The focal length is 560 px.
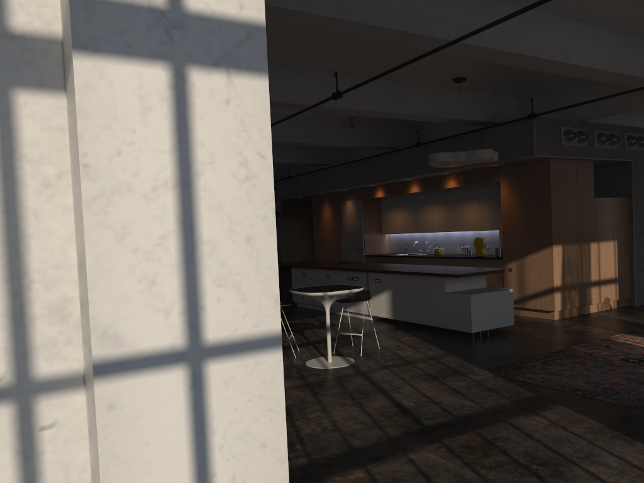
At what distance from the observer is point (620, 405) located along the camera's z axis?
493 centimetres

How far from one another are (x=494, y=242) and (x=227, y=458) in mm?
10679

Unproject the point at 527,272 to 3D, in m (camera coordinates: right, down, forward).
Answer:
(3.18, 0.32, 9.71)

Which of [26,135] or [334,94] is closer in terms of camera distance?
[26,135]

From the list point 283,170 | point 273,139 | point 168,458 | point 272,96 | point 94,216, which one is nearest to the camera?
point 94,216

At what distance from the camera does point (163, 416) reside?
1.15m

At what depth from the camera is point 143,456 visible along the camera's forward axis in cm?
112

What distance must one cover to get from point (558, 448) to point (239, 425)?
3499mm

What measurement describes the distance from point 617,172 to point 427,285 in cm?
473

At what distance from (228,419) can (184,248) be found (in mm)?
389

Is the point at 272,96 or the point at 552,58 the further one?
the point at 272,96

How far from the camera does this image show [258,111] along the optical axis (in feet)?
4.11

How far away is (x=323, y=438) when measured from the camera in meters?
4.49

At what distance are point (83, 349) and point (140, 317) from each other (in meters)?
0.17

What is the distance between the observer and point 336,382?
6.12 m

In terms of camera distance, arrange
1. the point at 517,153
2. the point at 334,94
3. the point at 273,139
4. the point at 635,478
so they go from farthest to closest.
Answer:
the point at 273,139
the point at 517,153
the point at 334,94
the point at 635,478

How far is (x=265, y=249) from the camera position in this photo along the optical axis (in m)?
1.26

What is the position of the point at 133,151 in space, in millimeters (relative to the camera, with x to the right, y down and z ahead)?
(-423, -204, 1111)

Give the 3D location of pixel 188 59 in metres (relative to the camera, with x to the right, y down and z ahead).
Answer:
(-0.33, -0.41, 1.17)

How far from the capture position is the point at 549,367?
20.6ft

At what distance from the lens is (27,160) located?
1.13 m

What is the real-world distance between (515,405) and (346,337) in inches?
156

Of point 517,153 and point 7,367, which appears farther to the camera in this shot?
point 517,153
